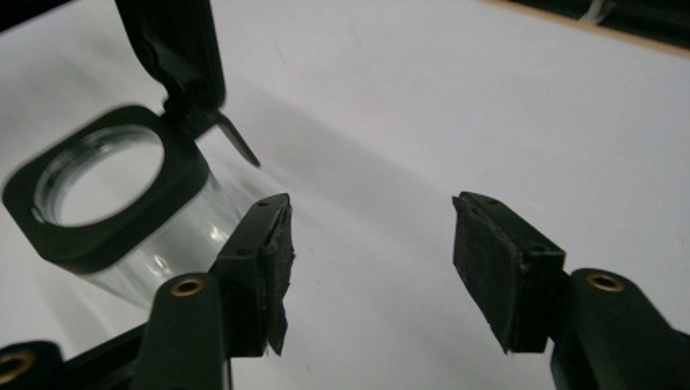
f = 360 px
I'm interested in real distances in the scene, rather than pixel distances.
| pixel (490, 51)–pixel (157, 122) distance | 27.6 cm. |
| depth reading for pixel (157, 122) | 16.9 cm. |
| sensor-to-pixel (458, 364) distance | 17.3 cm. |
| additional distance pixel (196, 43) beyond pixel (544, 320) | 6.9 cm. |
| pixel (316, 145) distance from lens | 26.4 cm. |
